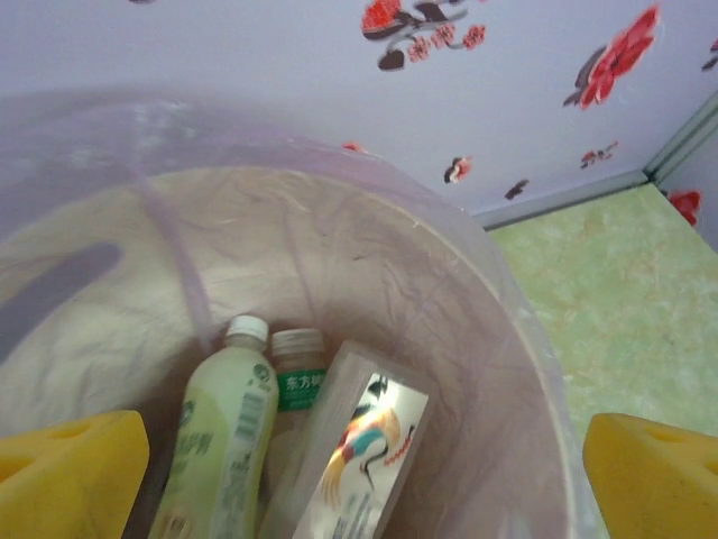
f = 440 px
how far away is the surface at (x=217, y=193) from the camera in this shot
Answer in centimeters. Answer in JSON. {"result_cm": 23.4}
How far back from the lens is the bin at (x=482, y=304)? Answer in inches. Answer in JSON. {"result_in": 8.1}
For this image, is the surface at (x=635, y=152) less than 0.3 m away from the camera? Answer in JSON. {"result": false}
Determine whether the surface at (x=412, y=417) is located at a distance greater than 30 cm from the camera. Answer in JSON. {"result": false}
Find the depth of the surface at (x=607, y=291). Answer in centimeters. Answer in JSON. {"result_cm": 59.0}
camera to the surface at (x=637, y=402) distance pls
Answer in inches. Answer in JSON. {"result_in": 20.2}
